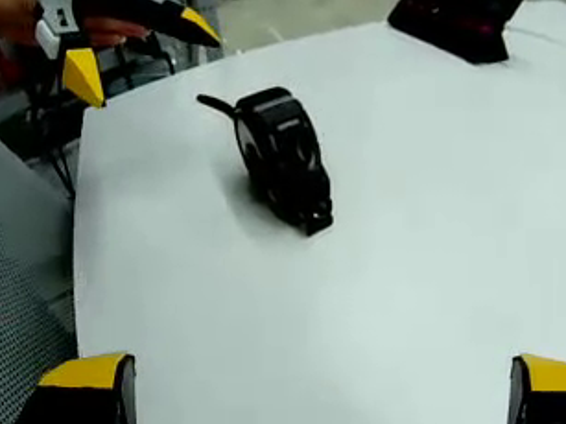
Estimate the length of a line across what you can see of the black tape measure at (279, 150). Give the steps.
Physical span ~ 11.2 cm
Opposite edges: (245, 96), (327, 225)
Apparent span = sqrt((327 - 245)**2 + (225 - 96)**2) = 153 px
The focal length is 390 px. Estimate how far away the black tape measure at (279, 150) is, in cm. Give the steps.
Depth = focal length * physical span / apparent span = 390 * 11.2 / 153 = 28.5 cm
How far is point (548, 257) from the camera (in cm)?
24.7
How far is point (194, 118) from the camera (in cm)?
43.6
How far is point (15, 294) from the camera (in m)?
0.221
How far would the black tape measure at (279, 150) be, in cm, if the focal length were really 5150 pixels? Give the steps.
Depth = focal length * physical span / apparent span = 5150 * 11.2 / 153 = 377.0 cm
